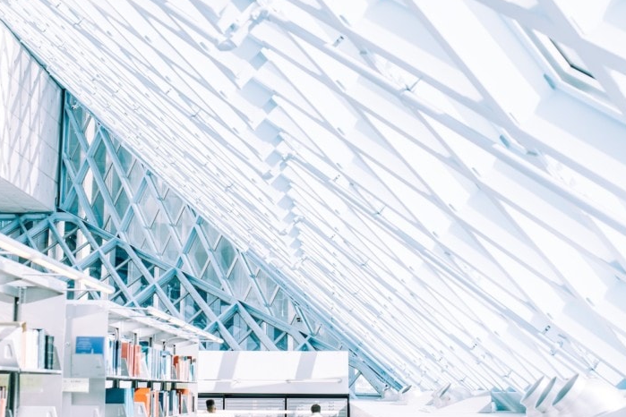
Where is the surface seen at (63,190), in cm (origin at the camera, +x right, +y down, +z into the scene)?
(-710, -52, 2612)

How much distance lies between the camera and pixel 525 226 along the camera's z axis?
4.92 metres

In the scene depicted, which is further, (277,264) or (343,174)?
(277,264)

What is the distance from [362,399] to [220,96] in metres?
19.0

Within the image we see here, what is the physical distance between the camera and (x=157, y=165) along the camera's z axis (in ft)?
73.5

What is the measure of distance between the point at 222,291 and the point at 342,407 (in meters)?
10.00

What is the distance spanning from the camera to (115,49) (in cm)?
956

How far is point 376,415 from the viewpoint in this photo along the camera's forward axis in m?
9.57

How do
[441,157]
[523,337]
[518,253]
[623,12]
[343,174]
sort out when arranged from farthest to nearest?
[523,337] > [343,174] > [518,253] > [441,157] > [623,12]

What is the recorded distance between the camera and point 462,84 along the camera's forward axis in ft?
11.9

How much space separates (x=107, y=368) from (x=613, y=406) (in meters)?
3.82

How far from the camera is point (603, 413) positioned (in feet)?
14.1

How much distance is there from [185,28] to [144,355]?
391 cm

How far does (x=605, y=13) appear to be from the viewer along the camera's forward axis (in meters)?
2.69

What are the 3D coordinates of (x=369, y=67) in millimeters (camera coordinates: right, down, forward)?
(250, -627, 4104)

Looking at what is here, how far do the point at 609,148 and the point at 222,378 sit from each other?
13.4m

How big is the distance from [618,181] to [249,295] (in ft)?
74.0

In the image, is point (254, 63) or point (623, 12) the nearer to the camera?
point (623, 12)

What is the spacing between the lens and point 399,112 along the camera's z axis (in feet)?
15.8

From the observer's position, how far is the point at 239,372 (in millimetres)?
16458

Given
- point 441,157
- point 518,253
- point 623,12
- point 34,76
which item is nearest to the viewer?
point 623,12

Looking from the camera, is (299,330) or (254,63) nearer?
(254,63)

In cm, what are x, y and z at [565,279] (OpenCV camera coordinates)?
(137, 39, 504)
